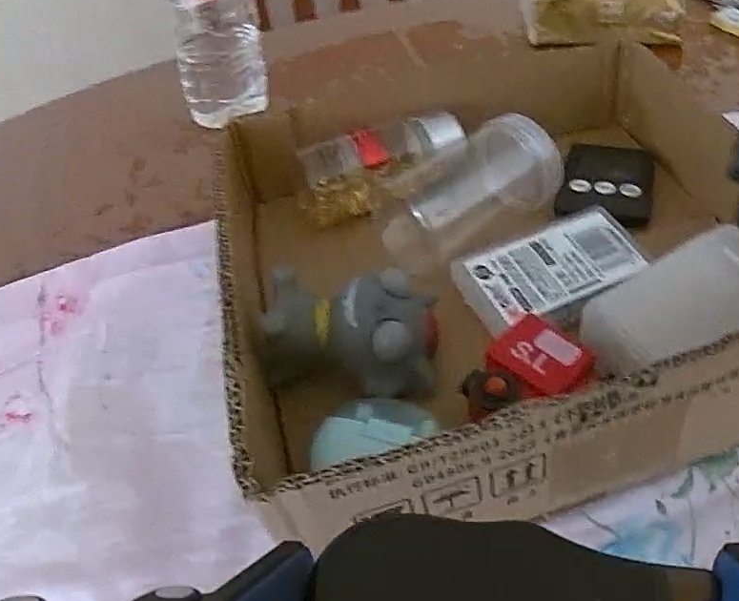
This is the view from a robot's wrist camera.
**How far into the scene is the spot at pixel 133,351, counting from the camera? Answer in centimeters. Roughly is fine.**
The spot at pixel 133,351 sits about 36 cm away.

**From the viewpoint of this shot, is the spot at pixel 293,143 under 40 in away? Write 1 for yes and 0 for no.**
1

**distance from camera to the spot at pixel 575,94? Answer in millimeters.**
About 417 mm.

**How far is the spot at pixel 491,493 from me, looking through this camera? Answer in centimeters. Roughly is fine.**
23 cm.

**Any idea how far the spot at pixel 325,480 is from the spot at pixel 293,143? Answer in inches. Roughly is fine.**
About 9 in.

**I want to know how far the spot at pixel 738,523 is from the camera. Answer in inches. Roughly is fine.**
It's 10 in away.

